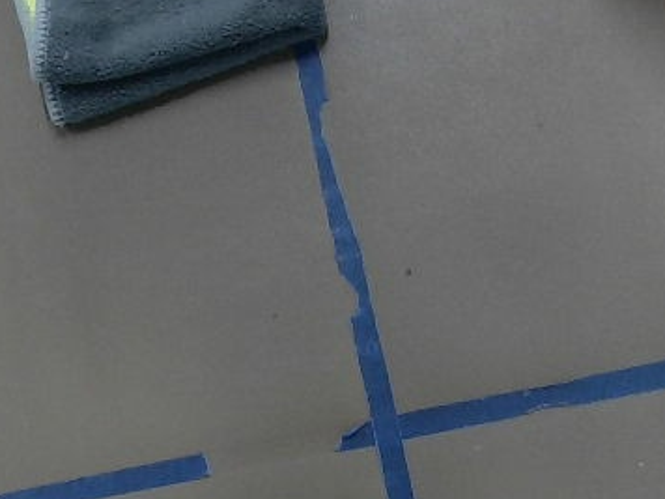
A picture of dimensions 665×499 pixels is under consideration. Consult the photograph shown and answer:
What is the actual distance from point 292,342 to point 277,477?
0.174 feet

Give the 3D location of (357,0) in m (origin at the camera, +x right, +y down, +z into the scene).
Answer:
(0.010, -0.100, 0.362)

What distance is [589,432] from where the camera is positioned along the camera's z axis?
1.054ft

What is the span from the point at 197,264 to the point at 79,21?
4.35 inches

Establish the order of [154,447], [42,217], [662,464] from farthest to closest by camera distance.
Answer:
[42,217], [154,447], [662,464]

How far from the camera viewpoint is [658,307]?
327 mm

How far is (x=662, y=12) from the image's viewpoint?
1.136 ft

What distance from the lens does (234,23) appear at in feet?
1.150

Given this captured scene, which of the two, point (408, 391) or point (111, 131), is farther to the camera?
point (111, 131)

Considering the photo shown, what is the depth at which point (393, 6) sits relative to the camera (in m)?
0.360

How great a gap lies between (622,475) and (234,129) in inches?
7.85

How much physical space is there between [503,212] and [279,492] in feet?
0.453

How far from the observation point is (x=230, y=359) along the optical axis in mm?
341

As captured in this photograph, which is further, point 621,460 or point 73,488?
point 73,488

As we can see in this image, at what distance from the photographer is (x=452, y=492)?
323 mm

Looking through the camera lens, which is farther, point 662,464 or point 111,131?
point 111,131

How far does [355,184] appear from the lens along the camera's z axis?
13.71 inches

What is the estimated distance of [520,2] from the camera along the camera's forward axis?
35.4 centimetres

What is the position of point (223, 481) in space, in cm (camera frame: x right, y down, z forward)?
(-4.3, 9.1, 33.3)

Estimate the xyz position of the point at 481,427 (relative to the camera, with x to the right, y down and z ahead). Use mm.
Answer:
(55, 67, 326)

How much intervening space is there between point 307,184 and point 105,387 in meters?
0.117

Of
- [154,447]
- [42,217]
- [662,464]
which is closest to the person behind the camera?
[662,464]
